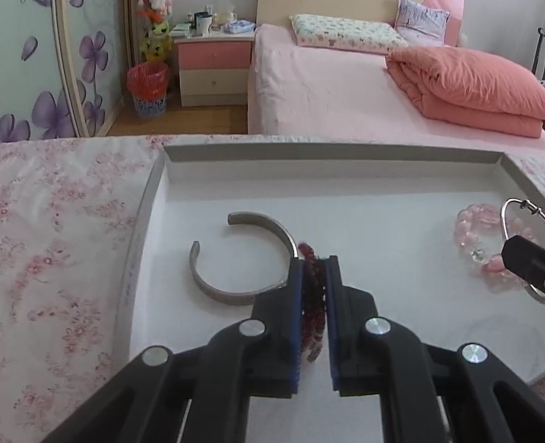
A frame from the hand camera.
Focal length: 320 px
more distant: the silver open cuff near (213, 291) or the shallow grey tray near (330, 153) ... the shallow grey tray
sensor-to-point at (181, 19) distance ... 1698 millimetres
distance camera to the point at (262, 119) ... 985 millimetres
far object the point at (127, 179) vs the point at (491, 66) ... the point at (491, 66)
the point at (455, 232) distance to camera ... 215 millimetres
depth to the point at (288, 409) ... 134 millimetres
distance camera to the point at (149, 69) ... 1624 millimetres
